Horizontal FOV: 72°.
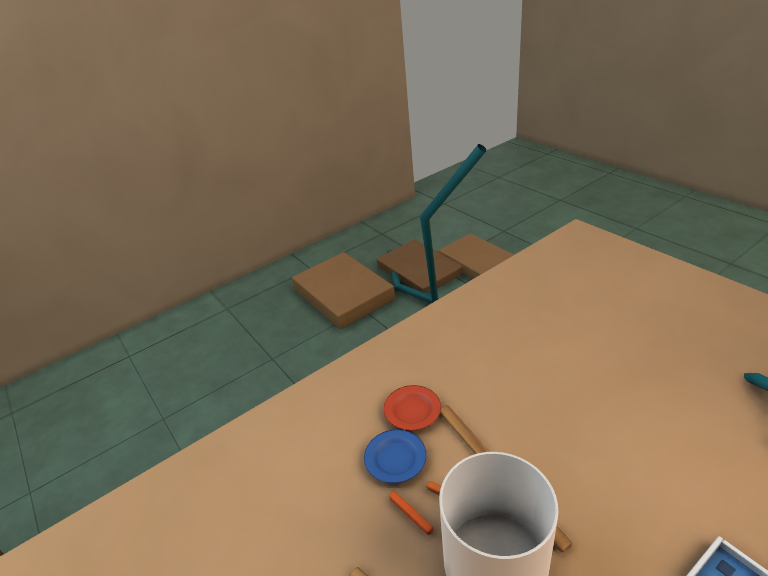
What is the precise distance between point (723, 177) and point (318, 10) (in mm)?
2162

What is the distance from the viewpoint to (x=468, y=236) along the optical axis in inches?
102.86

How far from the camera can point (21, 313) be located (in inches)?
82.70

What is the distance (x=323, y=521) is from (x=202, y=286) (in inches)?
78.13

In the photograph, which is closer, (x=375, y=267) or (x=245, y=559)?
(x=245, y=559)

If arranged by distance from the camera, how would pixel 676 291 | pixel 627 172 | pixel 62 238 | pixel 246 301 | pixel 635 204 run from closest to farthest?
pixel 676 291
pixel 62 238
pixel 246 301
pixel 635 204
pixel 627 172

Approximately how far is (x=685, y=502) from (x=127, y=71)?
2.147 m

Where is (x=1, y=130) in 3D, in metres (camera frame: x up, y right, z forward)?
(0.539, -1.308, 1.815)

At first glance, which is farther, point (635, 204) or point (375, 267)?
point (635, 204)

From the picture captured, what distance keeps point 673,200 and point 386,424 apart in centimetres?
255.0

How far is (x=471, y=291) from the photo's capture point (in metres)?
1.133

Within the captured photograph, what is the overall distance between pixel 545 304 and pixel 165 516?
0.773 meters

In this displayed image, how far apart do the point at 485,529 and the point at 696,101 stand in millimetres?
2732

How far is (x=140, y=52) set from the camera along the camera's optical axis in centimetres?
196.9

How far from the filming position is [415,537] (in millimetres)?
714

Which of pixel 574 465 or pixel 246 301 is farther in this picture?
pixel 246 301

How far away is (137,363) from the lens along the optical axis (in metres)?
2.201

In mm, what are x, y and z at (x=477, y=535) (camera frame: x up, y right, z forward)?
(-328, 124, 704)

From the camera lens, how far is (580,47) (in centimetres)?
303.6

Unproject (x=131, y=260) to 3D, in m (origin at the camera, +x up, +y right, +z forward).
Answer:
(0.118, -1.083, 2.278)

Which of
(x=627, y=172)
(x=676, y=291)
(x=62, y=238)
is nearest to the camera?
(x=676, y=291)

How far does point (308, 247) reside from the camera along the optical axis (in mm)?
2804

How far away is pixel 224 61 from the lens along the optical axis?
2.163 m
